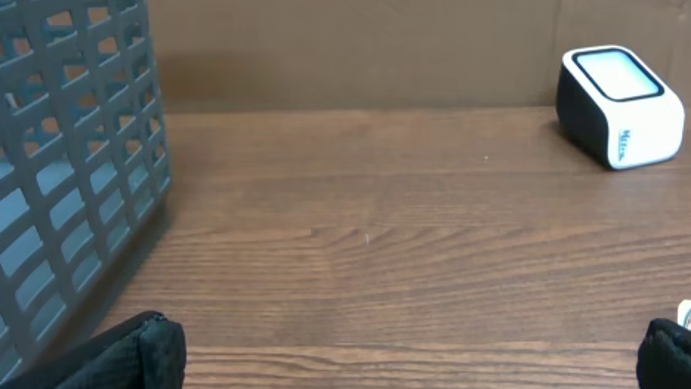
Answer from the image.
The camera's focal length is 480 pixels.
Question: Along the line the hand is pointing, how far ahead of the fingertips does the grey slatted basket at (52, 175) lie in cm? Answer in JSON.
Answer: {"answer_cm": 16.1}

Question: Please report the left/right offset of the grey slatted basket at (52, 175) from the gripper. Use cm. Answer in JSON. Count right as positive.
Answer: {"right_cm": -19.4}

